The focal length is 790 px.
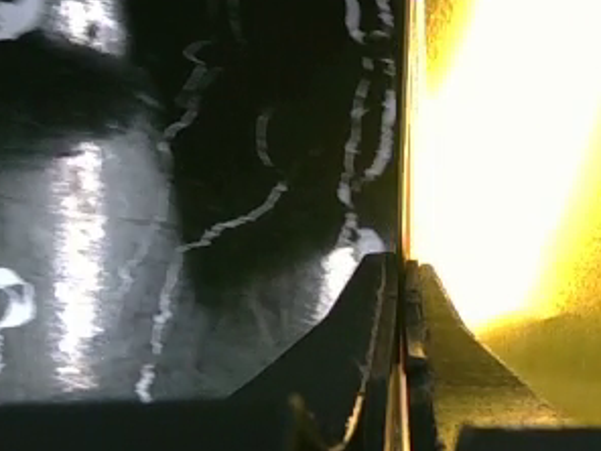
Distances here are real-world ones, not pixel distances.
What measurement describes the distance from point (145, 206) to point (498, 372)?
13.0 centimetres

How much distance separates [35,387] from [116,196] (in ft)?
0.17

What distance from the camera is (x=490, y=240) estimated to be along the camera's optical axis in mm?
170

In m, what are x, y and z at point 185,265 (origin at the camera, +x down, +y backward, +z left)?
(0.010, -0.212, 0.029)

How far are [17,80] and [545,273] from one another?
122 millimetres

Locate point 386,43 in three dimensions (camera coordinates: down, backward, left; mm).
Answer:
(-50, -215, -24)

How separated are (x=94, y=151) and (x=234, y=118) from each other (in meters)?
0.04

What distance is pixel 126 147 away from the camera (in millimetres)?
193

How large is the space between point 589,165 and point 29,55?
122 millimetres

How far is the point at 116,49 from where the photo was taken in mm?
183

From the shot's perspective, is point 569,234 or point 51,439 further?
point 569,234

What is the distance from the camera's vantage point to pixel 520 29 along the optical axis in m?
0.15

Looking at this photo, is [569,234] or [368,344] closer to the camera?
[368,344]

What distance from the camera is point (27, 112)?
0.590ft

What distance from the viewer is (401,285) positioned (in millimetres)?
137

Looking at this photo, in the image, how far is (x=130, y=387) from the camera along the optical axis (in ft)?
0.72

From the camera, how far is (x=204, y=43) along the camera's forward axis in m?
0.19

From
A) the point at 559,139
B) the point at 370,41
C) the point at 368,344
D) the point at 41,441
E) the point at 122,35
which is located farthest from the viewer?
the point at 370,41

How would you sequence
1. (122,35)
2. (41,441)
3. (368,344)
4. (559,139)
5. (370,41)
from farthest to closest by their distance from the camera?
1. (370,41)
2. (122,35)
3. (559,139)
4. (368,344)
5. (41,441)

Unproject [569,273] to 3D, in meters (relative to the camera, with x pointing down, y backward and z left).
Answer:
(0.011, -0.175, -0.061)

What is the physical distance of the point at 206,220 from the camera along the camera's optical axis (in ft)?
0.69

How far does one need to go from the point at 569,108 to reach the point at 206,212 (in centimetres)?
9.7
